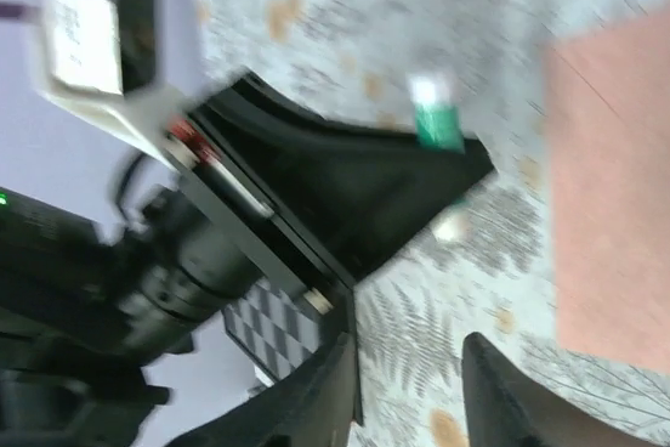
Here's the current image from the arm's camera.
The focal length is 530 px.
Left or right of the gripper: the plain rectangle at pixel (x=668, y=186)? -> Right.
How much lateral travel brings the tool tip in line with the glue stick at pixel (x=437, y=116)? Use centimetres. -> Right: 1.2 centimetres.
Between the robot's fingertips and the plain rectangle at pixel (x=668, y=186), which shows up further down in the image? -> The robot's fingertips.
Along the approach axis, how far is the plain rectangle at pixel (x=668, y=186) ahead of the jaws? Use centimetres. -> 9.7 centimetres.
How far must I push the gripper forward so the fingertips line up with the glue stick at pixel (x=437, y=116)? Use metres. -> 0.111 metres.
